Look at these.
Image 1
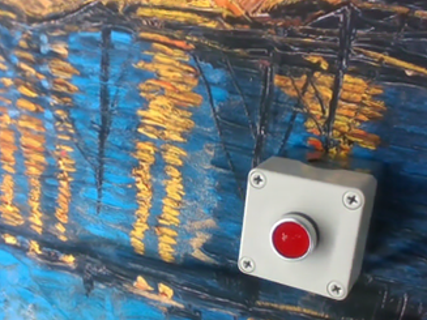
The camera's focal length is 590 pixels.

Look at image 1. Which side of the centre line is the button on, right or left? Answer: right
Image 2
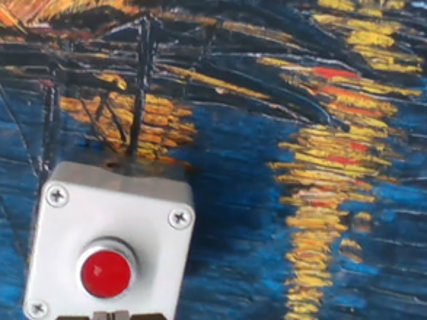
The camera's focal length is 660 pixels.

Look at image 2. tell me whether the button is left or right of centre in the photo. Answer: left
